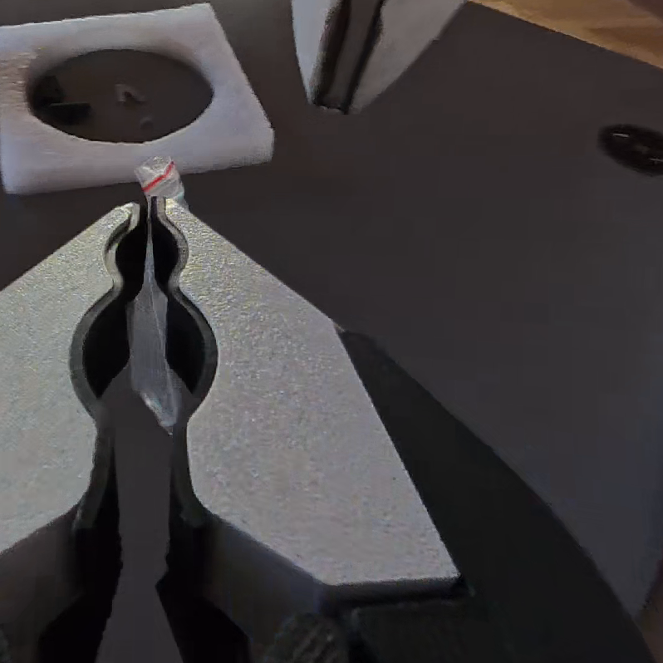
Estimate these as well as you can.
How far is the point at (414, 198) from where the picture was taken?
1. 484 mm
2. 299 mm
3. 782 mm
2
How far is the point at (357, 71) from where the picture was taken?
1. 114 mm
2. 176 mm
2
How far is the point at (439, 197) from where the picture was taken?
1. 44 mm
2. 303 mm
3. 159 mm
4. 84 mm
2
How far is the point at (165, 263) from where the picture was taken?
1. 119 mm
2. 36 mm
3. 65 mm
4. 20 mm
1
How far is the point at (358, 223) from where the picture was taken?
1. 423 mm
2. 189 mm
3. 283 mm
3
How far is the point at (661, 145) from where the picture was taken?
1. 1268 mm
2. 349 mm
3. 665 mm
2
